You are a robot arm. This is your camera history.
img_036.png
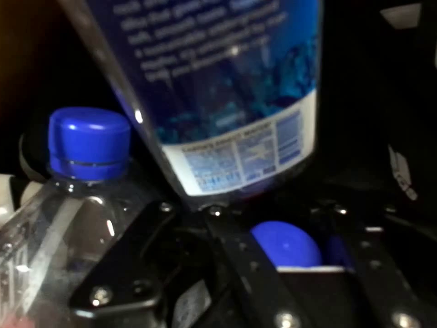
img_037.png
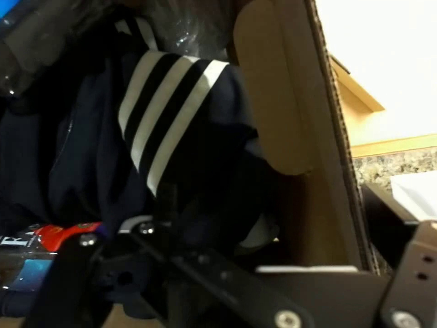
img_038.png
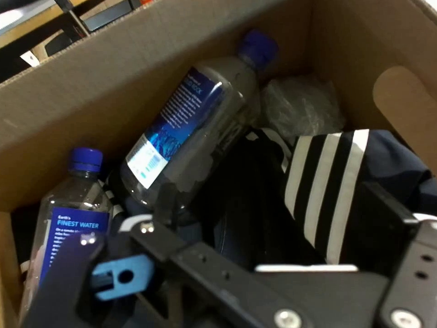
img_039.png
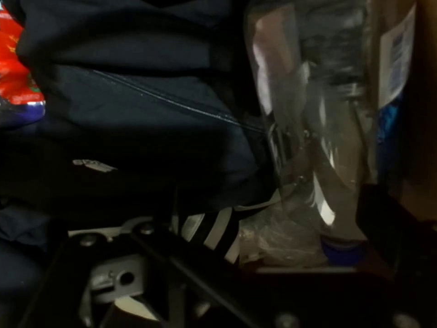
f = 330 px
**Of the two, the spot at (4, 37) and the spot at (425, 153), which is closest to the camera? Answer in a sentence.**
Of the spot at (4, 37) and the spot at (425, 153), the lower depth value goes to the spot at (425, 153).

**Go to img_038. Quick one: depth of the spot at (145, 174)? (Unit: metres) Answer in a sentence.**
In camera coordinates, the spot at (145, 174) has a depth of 0.280 meters.

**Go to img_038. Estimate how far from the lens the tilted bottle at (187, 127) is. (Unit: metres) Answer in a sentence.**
The tilted bottle at (187, 127) sits 0.272 meters from the camera.

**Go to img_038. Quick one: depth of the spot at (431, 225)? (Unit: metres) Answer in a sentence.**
The distance between the lens and the spot at (431, 225) is 0.122 meters.

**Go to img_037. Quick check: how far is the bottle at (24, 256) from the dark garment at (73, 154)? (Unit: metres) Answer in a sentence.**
The straight-line distance between the bottle at (24, 256) and the dark garment at (73, 154) is 0.128 meters.

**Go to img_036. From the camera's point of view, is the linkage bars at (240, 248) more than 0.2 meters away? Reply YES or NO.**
NO

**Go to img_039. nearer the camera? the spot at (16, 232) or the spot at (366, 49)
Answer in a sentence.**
Depth-wise, of the spot at (16, 232) and the spot at (366, 49), the nearer is the spot at (366, 49).

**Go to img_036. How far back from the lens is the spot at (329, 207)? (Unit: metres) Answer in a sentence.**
The range from the camera to the spot at (329, 207) is 0.148 meters.

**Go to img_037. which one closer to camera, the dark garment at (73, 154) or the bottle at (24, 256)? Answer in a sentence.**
Of the bottle at (24, 256) and the dark garment at (73, 154), the one nearer the lens is the dark garment.

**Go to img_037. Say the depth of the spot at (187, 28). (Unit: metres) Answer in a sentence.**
The depth of the spot at (187, 28) is 0.279 meters.

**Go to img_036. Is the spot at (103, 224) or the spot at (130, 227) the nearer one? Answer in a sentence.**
Of the spot at (130, 227) and the spot at (103, 224), the one nearer the lens is the spot at (130, 227).

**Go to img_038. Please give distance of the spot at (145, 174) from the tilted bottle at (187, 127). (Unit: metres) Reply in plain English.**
Straight-line distance, the spot at (145, 174) to the tilted bottle at (187, 127): 0.054 meters.

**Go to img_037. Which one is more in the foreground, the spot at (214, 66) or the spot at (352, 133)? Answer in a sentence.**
Between the spot at (352, 133) and the spot at (214, 66), the nearer to the camera turns out to be the spot at (214, 66).

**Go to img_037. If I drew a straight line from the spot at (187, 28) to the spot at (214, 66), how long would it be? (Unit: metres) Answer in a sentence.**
The actual distance between the spot at (187, 28) and the spot at (214, 66) is close to 0.076 meters.

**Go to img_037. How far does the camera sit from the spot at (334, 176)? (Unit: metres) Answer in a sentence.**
The spot at (334, 176) sits 0.158 meters from the camera.

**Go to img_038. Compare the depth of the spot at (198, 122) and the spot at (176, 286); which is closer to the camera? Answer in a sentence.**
Of the spot at (198, 122) and the spot at (176, 286), nearest the camera position is the spot at (176, 286).

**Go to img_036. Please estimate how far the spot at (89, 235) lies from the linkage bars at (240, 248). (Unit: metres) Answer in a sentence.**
The straight-line distance between the spot at (89, 235) and the linkage bars at (240, 248) is 0.068 meters.

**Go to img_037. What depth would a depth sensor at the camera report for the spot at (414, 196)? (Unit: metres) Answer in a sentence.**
From where the picture was taken, the spot at (414, 196) is about 0.379 meters away.

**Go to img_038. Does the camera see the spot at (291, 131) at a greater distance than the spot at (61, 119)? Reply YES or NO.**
YES

